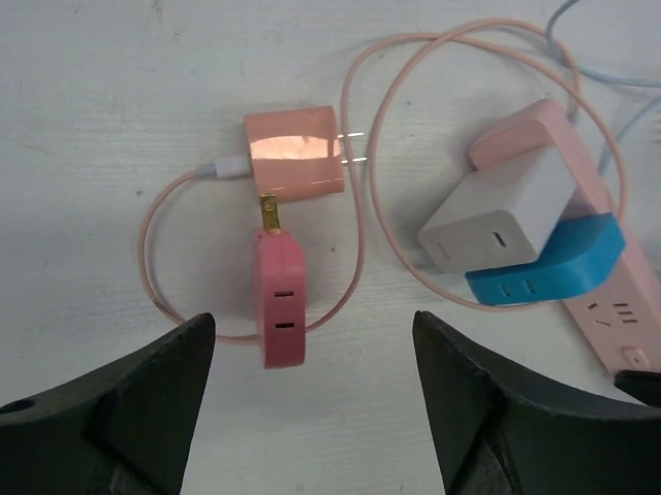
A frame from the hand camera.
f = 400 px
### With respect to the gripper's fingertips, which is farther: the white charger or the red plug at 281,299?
white charger

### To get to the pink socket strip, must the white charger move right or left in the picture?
right

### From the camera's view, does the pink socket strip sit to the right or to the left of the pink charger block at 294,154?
right

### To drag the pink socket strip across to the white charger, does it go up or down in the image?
up

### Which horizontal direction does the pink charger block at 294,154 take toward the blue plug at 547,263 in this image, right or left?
right

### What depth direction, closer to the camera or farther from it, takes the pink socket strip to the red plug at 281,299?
closer

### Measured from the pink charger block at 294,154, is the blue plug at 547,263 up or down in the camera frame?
down

